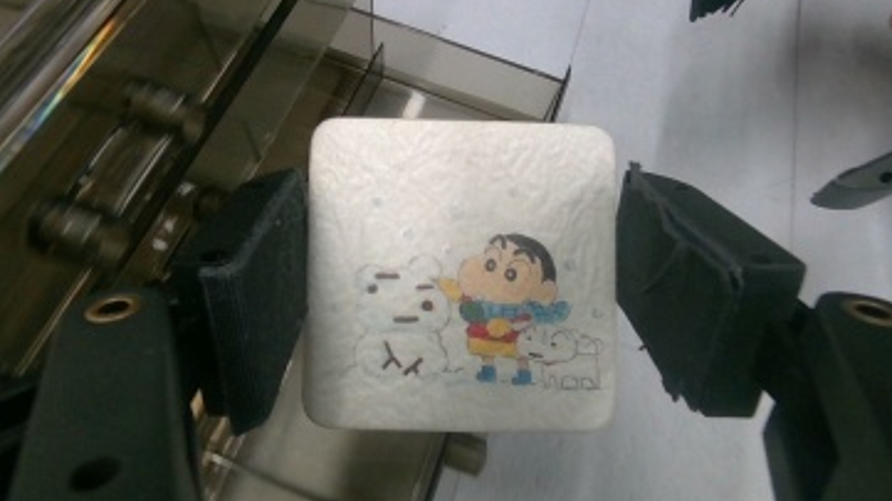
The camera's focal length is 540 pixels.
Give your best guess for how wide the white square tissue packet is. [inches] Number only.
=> 2.0
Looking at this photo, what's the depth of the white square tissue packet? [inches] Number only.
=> 3.6
